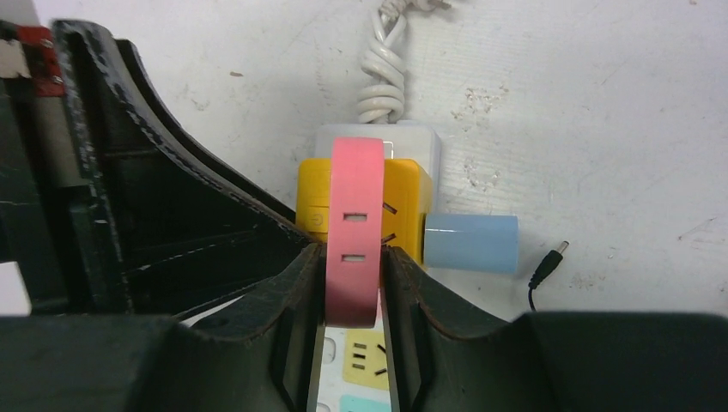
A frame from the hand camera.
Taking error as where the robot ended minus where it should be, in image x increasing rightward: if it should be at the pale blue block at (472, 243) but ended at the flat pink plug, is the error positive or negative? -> Negative
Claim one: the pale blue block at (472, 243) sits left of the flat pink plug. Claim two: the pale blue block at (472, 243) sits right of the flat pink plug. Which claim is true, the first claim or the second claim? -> The second claim
